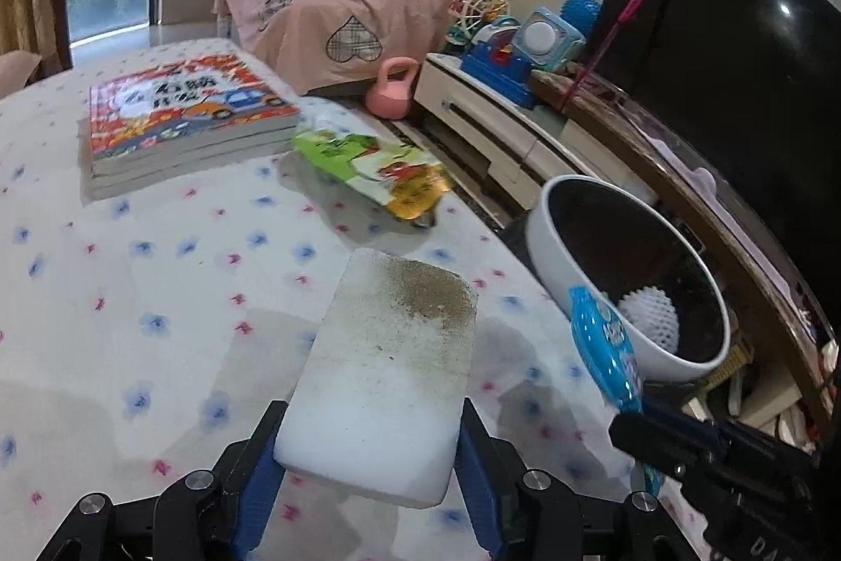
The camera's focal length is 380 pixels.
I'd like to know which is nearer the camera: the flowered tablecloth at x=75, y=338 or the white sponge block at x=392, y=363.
The white sponge block sits closer.

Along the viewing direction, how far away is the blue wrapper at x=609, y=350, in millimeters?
That's 136 millimeters.

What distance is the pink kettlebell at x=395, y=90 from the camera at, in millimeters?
About 1282 millimeters from the camera.

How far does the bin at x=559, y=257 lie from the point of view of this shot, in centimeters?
About 21.8 centimeters.

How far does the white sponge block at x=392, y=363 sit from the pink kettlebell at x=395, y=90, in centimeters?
About 145.3 centimeters apart.

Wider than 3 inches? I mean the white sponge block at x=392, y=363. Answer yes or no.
no

